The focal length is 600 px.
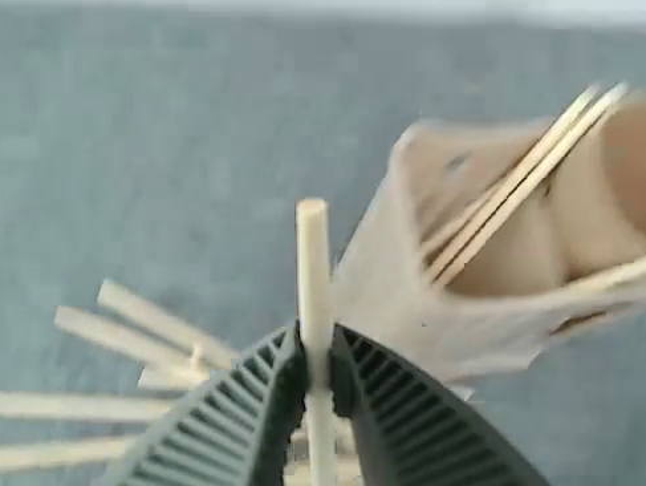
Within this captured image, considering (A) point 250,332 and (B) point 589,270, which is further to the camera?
(A) point 250,332

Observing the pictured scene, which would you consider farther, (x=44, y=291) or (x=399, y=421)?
(x=44, y=291)

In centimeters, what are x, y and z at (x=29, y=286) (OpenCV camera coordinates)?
(-16.0, 2.4, 34.0)

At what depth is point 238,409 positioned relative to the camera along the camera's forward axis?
10.1 centimetres

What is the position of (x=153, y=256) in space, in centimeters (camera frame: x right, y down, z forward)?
(-9.9, 0.8, 35.8)

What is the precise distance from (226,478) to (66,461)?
0.263m

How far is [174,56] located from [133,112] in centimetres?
5.1

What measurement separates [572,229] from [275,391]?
187 mm

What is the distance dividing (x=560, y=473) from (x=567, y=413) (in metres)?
0.036

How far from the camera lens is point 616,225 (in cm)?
23.2

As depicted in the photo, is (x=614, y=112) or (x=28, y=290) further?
(x=28, y=290)

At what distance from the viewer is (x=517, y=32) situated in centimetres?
47.9

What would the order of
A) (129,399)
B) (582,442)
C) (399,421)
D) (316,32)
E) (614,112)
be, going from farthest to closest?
(316,32), (582,442), (129,399), (614,112), (399,421)

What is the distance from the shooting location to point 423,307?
23.4cm

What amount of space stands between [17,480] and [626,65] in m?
0.517

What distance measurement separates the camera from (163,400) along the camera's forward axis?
0.329 m

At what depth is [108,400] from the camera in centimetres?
32.4

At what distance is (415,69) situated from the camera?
44.6cm

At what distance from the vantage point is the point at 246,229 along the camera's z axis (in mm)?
375

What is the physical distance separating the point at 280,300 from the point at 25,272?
5.55 inches

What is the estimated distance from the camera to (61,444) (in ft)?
1.027

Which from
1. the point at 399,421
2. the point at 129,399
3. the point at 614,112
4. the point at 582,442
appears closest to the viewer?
the point at 399,421

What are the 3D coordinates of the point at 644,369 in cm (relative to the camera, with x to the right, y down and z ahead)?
(21.4, 8.5, 39.1)
